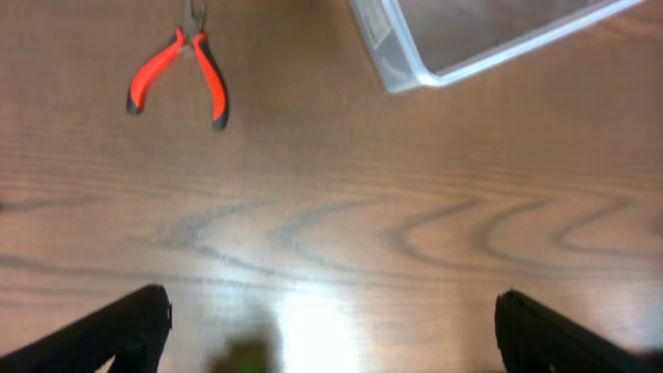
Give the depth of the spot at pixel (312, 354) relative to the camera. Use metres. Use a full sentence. The camera sees the spot at pixel (312, 354) at a depth of 0.339 metres.
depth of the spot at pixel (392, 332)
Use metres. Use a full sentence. Along the camera's viewing axis, the spot at pixel (392, 332) is 0.353 metres out.
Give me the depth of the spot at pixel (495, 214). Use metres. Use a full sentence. Relative to the camera, the spot at pixel (495, 214) sits at a depth of 0.362 metres.
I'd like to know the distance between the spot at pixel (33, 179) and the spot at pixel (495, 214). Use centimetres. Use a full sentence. The real-world distance between the spot at pixel (33, 179) and the spot at pixel (495, 214) is approximately 43.6 centimetres.
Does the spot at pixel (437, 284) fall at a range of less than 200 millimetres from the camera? No.
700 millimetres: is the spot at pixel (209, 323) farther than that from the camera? No.
